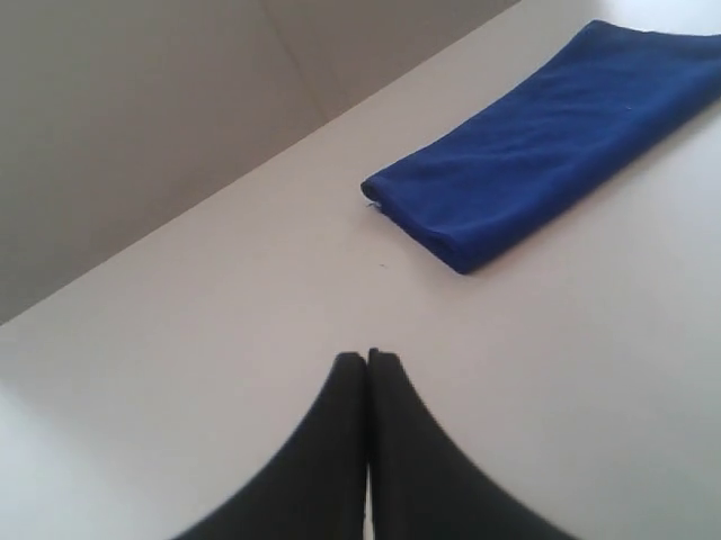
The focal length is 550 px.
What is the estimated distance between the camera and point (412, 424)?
0.281 feet

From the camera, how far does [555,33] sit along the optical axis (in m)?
0.654

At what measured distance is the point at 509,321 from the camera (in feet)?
1.095

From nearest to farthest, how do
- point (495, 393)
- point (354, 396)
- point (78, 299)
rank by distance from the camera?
1. point (354, 396)
2. point (495, 393)
3. point (78, 299)

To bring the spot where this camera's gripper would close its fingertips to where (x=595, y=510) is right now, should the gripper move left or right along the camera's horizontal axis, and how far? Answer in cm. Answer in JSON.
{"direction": "right", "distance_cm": 9.5}

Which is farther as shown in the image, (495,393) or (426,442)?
(495,393)

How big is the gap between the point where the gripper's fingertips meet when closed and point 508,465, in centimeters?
17.3

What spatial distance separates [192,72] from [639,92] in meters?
0.473

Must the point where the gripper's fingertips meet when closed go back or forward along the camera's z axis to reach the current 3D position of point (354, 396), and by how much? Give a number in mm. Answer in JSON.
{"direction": "back", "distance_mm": 25}

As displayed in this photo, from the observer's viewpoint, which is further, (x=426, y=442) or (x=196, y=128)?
(x=196, y=128)

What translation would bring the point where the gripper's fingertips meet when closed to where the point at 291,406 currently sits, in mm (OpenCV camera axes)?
(-44, 71, 234)

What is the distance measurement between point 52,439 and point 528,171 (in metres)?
0.425

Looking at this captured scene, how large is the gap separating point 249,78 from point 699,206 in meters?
0.517

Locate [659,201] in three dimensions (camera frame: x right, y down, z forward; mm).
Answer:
(195, -28, 363)

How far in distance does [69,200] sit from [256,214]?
0.227m

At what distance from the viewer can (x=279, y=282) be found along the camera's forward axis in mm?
484

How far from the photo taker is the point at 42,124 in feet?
2.001

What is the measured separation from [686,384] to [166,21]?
0.598m

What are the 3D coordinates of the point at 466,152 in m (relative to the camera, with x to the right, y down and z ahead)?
(0.096, -0.082, 0.491)

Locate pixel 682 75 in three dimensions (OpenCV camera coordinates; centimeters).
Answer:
(25.3, -13.2, 43.8)

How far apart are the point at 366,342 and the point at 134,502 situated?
0.568 ft

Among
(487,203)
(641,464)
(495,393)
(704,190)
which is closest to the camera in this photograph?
(641,464)

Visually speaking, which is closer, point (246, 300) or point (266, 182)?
point (246, 300)

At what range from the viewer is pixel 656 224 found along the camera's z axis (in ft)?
1.143

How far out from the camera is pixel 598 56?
52.3 cm

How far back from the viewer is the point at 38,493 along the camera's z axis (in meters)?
0.391

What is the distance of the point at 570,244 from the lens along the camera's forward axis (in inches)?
14.41
